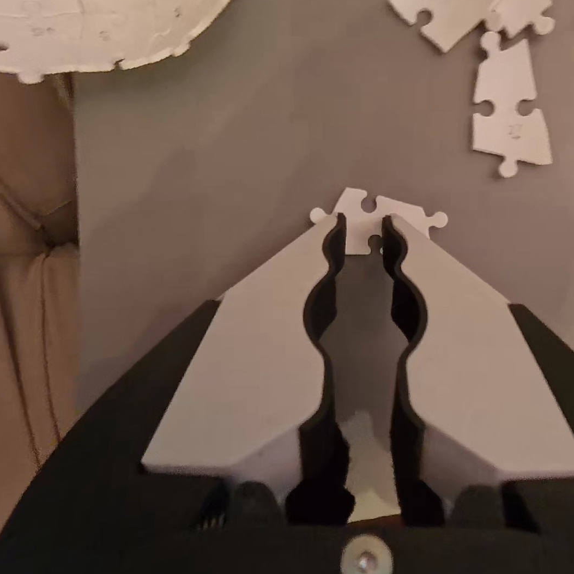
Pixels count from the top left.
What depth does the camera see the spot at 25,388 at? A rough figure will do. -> 0.25 m or so.
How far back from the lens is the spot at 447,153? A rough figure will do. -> Estimated at 0.14 m.
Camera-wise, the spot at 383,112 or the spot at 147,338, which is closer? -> The spot at 383,112, I think.
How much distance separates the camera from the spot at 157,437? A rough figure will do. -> It's about 0.07 m away.
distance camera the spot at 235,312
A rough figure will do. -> Its depth is about 0.10 m.
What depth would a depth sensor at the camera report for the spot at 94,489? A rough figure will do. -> Roughly 0.07 m from the viewpoint.
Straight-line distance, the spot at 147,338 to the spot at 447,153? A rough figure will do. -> Around 0.13 m.
